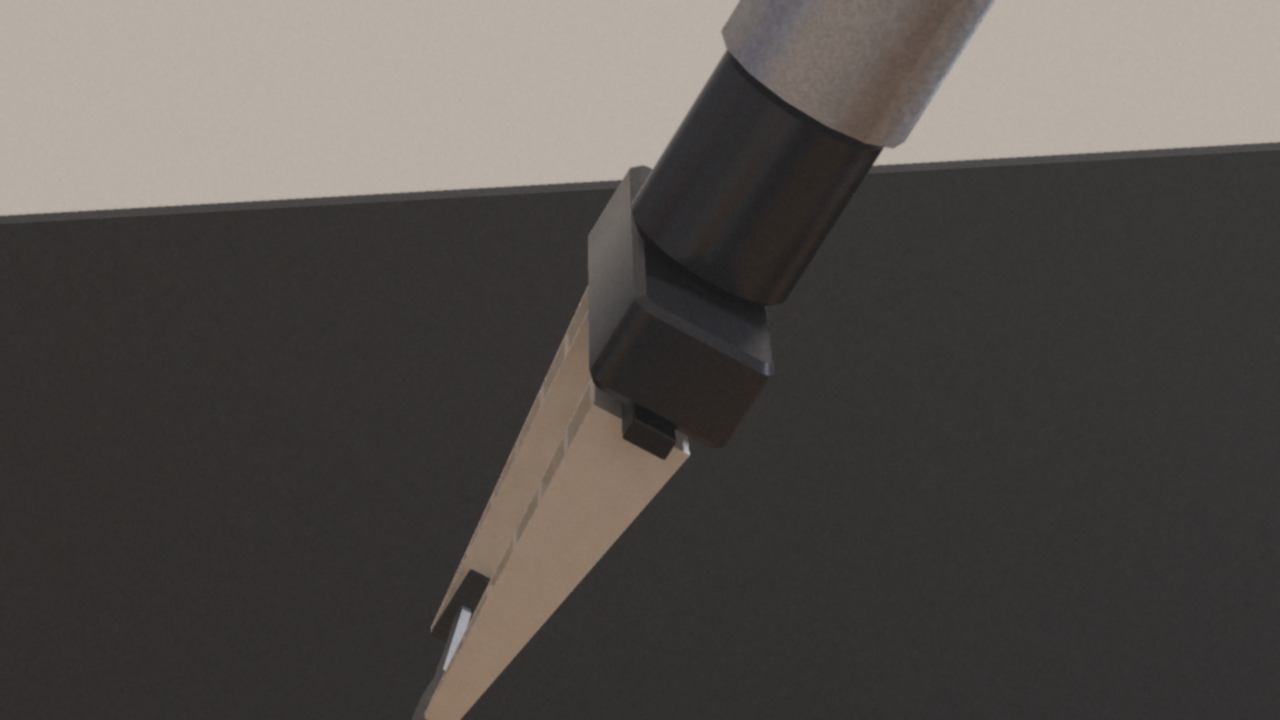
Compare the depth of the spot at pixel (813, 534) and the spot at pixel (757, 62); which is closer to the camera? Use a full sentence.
When the spot at pixel (813, 534) and the spot at pixel (757, 62) are compared by distance to the camera, the closer is the spot at pixel (757, 62).
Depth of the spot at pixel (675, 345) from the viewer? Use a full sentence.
The distance between the lens and the spot at pixel (675, 345) is 91.4 centimetres.
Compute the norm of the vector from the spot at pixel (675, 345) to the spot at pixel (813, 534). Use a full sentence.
distance from the spot at pixel (675, 345) to the spot at pixel (813, 534) is roughly 56.0 centimetres
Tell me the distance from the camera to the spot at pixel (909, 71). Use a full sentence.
The camera depth at the spot at pixel (909, 71) is 91.6 centimetres.
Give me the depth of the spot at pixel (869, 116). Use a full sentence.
The camera depth at the spot at pixel (869, 116) is 91.9 centimetres.
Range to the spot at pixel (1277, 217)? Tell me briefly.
The depth of the spot at pixel (1277, 217) is 149.2 centimetres.
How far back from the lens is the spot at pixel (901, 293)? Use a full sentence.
The z-distance from the camera to the spot at pixel (901, 293) is 145.8 centimetres.
